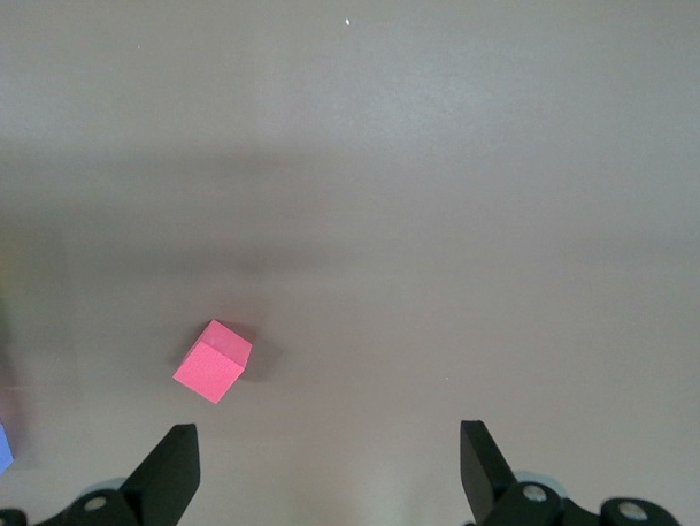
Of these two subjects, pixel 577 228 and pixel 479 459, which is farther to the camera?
pixel 577 228

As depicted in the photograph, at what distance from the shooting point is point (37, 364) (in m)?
0.57

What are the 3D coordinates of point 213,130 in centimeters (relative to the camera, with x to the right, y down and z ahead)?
(-15.1, -14.6, 49.6)

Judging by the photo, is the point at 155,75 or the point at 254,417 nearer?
the point at 155,75

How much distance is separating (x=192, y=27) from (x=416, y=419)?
21.73 inches

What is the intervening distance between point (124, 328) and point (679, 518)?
0.89 m

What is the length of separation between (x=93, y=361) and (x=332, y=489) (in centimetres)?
37.3

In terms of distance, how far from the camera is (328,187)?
519 millimetres

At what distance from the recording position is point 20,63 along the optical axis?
46.9 centimetres

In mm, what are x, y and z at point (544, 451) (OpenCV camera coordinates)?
(287, 279, 644)

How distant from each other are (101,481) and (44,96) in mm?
506

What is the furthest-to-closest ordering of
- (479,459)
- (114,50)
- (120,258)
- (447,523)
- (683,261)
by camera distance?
(447,523), (683,261), (120,258), (114,50), (479,459)

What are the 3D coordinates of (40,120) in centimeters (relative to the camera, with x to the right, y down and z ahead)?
(-33.4, -15.4, 48.5)

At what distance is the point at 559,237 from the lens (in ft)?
1.80

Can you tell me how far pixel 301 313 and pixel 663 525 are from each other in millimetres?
490

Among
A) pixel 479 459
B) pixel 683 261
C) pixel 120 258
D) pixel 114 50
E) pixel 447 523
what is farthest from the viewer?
pixel 447 523

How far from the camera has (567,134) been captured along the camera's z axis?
0.51 metres

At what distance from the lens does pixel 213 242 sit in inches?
20.93

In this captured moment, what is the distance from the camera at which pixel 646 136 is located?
1.702 ft

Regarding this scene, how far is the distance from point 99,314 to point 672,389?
78.7 centimetres

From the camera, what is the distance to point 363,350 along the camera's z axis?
582 mm

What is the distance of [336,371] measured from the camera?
1.933 feet
